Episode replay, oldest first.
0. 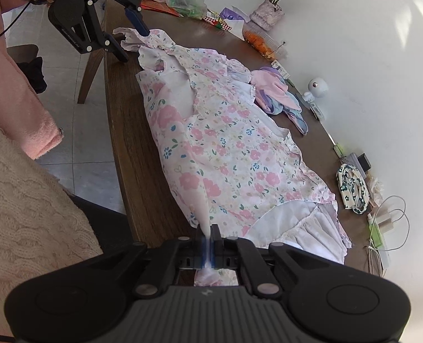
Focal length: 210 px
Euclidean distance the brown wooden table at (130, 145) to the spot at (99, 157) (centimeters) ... 90
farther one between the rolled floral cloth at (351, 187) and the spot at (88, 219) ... rolled floral cloth at (351, 187)
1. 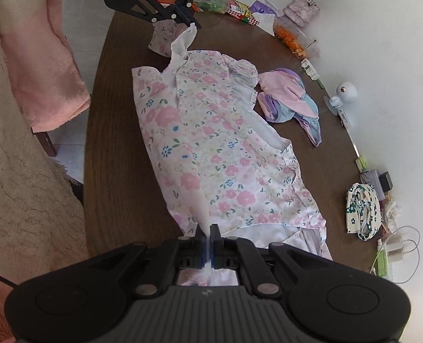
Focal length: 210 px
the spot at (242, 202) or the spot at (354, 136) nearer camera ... spot at (242, 202)
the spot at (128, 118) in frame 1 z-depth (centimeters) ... 25
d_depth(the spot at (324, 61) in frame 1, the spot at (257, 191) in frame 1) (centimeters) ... 42
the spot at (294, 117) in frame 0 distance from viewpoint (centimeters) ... 50
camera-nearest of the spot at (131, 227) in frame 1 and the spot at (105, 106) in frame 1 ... spot at (131, 227) in frame 1
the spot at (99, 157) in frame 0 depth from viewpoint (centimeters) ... 94
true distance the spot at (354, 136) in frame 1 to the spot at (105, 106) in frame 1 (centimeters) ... 78
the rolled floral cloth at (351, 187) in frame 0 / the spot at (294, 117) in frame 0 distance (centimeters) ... 25
